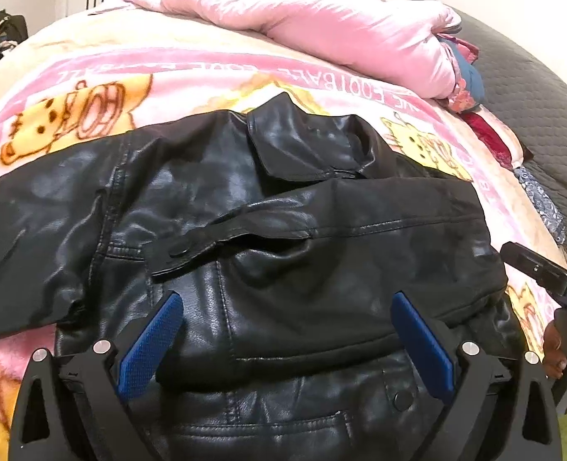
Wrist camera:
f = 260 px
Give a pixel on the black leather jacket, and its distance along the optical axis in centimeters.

327,229, 18 cm

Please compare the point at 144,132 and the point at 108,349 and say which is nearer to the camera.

the point at 108,349

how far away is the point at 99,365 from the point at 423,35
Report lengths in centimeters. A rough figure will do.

The distance is about 92 cm.

